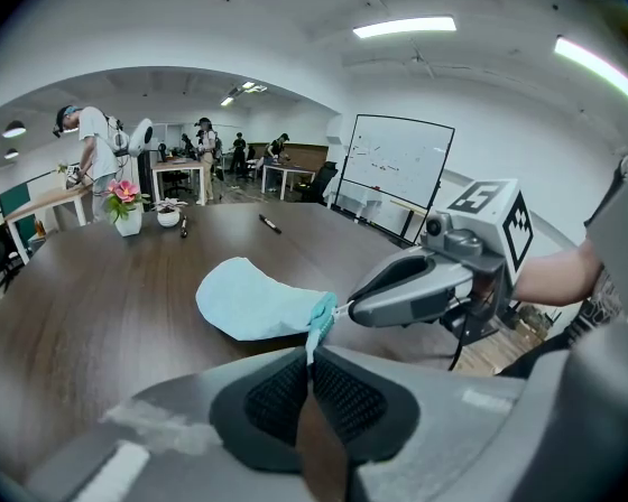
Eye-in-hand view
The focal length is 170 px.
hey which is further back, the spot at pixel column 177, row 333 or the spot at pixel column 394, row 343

the spot at pixel column 394, row 343

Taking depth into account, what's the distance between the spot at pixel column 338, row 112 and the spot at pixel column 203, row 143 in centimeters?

254.3 cm

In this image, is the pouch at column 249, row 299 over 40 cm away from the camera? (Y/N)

N

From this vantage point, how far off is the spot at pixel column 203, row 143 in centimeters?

217.0 cm

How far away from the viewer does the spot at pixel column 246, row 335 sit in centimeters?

18.0 cm

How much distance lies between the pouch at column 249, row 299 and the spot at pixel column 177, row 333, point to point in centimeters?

10.8 cm

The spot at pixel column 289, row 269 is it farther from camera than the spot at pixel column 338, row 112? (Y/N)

N

